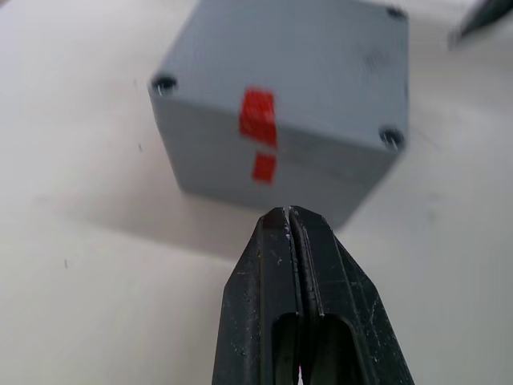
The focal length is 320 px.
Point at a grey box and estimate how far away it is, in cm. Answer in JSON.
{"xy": [330, 58], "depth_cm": 10.4}
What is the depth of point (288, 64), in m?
0.100
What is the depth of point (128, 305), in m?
0.110
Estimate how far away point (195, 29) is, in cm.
10.6
